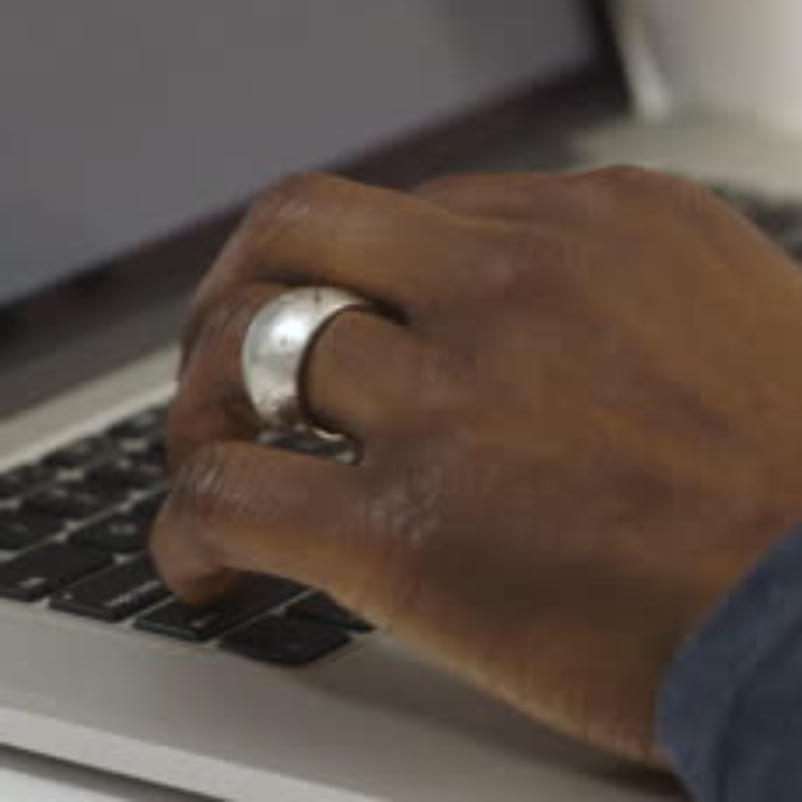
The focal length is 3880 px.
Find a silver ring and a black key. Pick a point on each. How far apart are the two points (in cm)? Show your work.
Silver ring: pixel (288, 351), depth ~ 61.1 cm
Black key: pixel (218, 611), depth ~ 64.1 cm
Gap across the image ~ 4.5 cm
Depth gap = 64.1 - 61.1 = 3.0 cm
Straight-line distance = sqrt(gap across the image**2 + depth gap**2) = sqrt(4.5**2 + 3.0**2) = 5.4 cm
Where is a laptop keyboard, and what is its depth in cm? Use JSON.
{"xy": [264, 618], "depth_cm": 64.0}
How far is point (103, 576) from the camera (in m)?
0.66
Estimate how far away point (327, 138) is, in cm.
84.7
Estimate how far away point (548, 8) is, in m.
0.93
